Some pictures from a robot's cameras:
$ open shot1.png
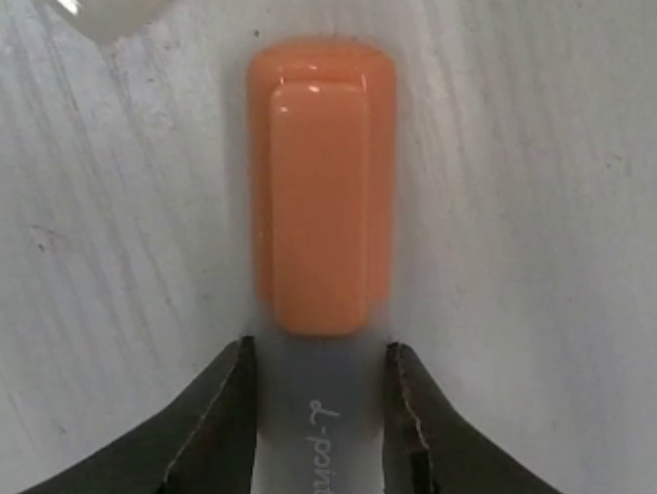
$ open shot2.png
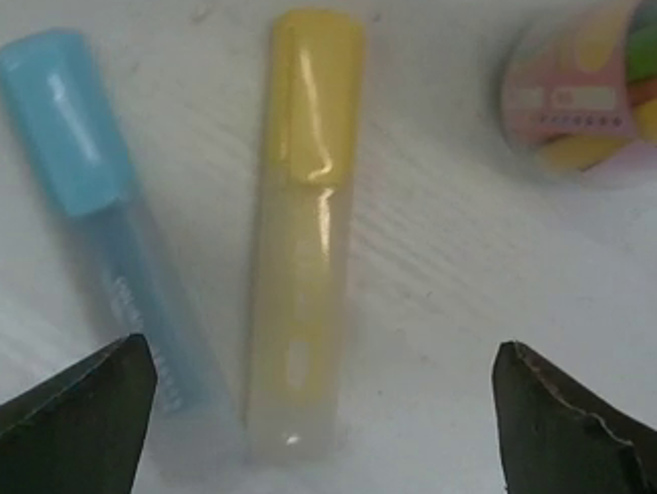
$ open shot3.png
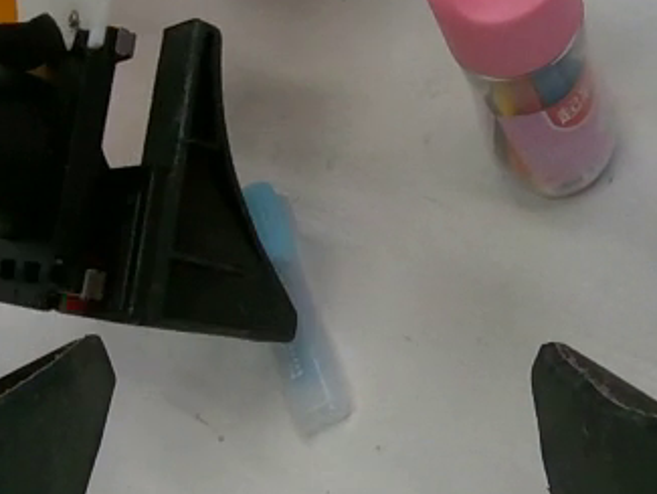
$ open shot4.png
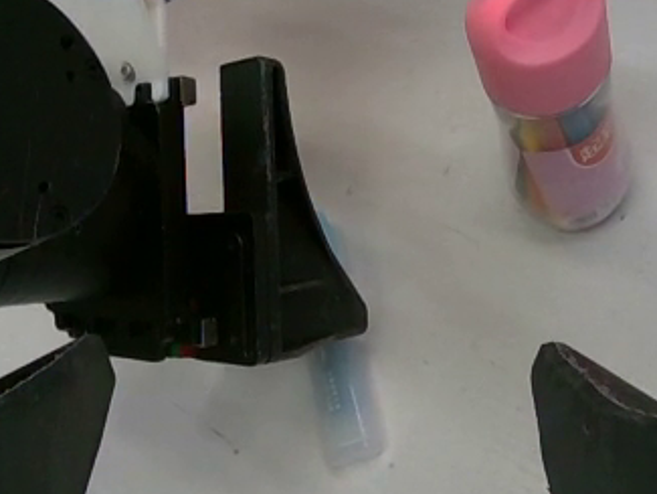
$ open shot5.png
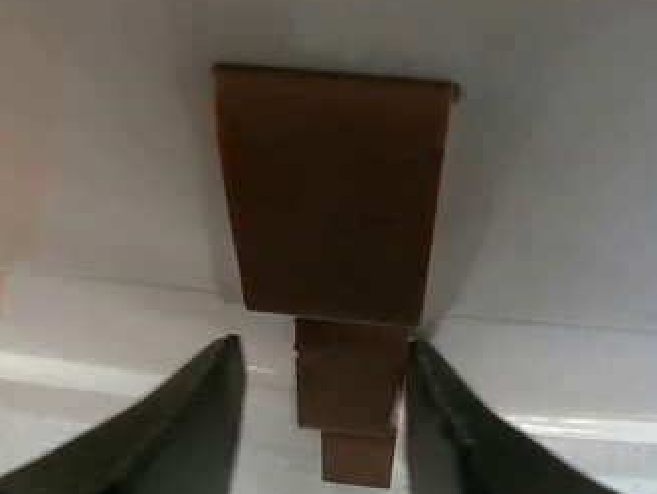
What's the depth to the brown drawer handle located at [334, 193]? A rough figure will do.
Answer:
approximately 9 centimetres
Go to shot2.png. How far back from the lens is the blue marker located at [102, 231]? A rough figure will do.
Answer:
approximately 19 centimetres
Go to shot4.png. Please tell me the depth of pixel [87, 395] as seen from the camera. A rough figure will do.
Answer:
approximately 14 centimetres
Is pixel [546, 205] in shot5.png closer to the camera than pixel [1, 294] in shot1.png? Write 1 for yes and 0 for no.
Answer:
1
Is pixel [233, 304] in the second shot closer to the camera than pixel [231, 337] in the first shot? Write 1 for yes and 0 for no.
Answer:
0
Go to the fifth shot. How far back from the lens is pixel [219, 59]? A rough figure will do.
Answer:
approximately 8 centimetres
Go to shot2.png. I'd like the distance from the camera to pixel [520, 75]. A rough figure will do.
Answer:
approximately 20 centimetres
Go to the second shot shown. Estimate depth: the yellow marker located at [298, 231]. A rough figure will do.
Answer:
approximately 20 centimetres
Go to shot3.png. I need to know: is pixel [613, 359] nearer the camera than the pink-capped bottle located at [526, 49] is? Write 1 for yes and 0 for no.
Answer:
0
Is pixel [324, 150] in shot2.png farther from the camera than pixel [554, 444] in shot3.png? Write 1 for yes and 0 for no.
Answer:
1
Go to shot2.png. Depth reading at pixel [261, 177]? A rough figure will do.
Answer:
approximately 21 centimetres
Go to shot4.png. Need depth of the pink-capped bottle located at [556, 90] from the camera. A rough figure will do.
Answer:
approximately 24 centimetres
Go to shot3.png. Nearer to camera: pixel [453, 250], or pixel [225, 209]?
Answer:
pixel [225, 209]
